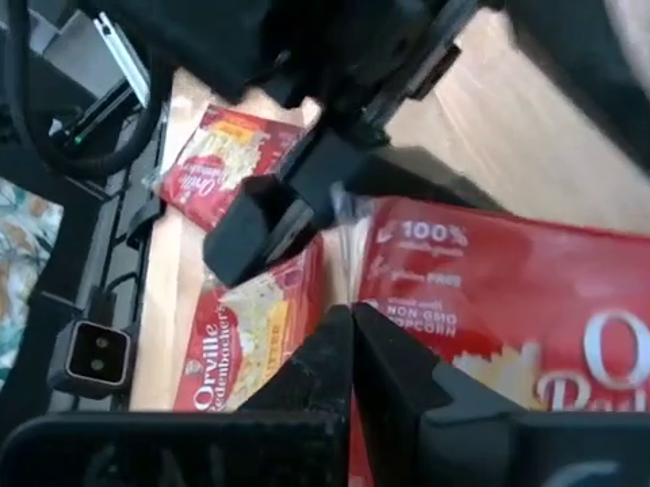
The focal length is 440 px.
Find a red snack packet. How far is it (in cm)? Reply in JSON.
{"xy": [240, 142], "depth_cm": 36.8}
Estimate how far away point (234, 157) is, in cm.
36.3
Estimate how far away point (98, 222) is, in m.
2.645
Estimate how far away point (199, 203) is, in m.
0.362
